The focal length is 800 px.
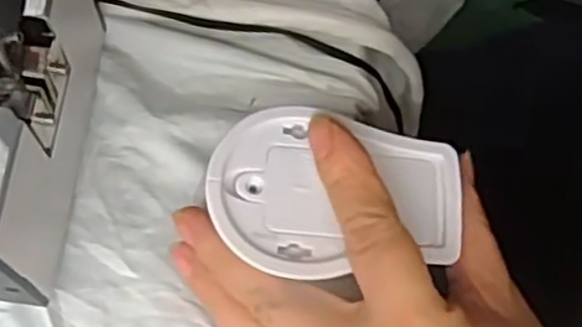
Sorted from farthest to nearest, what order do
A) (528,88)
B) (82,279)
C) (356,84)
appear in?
1. (528,88)
2. (356,84)
3. (82,279)

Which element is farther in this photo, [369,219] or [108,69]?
[108,69]

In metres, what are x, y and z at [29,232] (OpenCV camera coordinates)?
(-0.107, 0.028, 0.321)

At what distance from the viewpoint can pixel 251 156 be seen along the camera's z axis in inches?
11.27

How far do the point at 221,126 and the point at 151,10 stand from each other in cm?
6.4

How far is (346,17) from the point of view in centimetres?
35.7

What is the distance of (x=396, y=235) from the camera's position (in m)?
0.262

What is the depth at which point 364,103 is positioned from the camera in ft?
1.159

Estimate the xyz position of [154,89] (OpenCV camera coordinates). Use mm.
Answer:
(-59, -32, 344)

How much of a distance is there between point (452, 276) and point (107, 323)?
134 mm

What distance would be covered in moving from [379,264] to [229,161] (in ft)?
0.208

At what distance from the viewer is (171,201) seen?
13.09 inches

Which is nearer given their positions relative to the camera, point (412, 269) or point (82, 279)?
point (412, 269)

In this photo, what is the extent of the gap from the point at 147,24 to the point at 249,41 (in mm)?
45

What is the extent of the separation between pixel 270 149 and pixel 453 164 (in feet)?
0.216

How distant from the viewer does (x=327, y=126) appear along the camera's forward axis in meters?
0.284

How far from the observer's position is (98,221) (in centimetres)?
32.6

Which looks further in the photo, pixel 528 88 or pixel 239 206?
pixel 528 88

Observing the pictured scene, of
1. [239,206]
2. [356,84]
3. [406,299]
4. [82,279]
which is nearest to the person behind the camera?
[406,299]

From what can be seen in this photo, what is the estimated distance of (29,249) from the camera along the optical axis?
319 millimetres

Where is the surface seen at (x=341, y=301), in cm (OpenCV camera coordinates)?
(1.7, 4.7, 27.4)

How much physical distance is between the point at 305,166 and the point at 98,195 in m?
0.096

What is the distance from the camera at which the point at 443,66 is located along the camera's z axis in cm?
64.9
